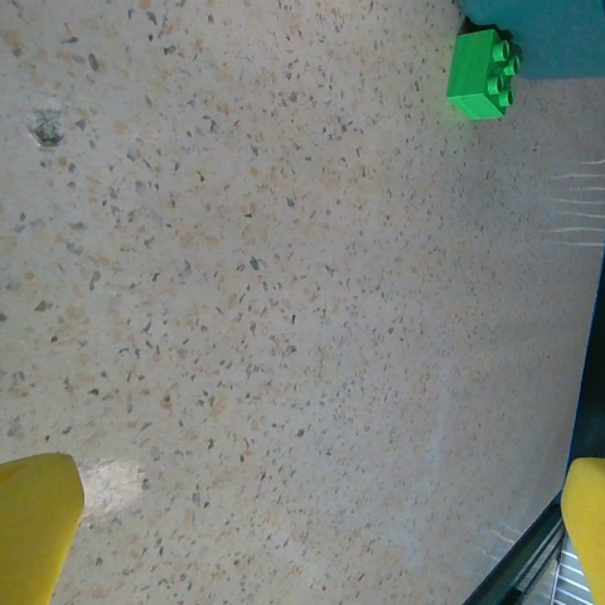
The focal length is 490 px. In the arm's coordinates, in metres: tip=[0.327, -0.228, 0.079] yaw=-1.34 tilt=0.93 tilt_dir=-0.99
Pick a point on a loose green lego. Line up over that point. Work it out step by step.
Loose green lego: at (484, 74)
Going straight down, the gripper lands at: (128, 395)
Offset right in the image ≈ 0.179 m
Offset up in the image ≈ 0.113 m
Image right, in the arm's axes = (cos(yaw), sin(yaw)) = (cos(-1.34), sin(-1.34)) = (0.229, -0.973)
Image up, in the arm's axes = (-sin(yaw), cos(yaw)) = (0.973, 0.229)
Move = offset right · image right + offset up · image up = 0.179 · (0.229, -0.973) + 0.113 · (0.973, 0.229) = (0.151, -0.148) m
New position = tip + move = (0.327, -0.228) + (0.151, -0.148) = (0.478, -0.376) m
Length of the move = √(0.151² + (-0.148)²) = 0.211 m
Already lined up (within 0.02 m)? 0.211 ≥ 0.02, so no
